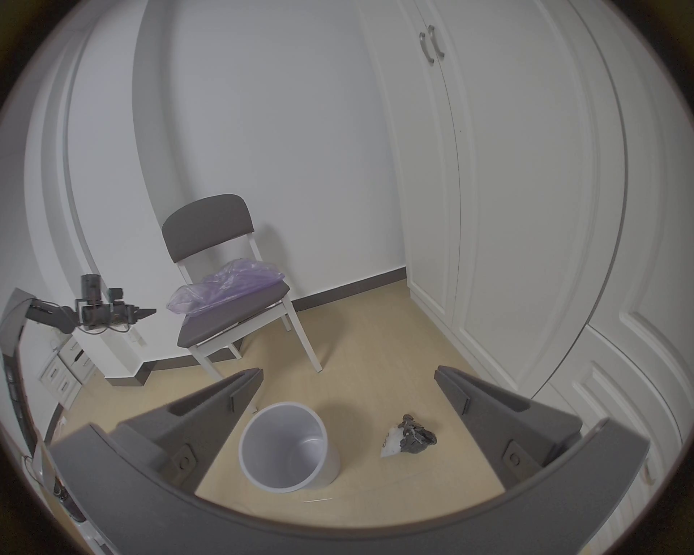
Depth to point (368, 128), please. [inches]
33 inches
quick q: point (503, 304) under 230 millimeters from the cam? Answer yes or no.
no
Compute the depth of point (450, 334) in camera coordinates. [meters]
0.73 meters
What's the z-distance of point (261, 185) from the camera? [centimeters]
85 centimeters
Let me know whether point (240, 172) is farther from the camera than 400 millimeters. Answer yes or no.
yes
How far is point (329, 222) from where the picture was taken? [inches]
40 inches
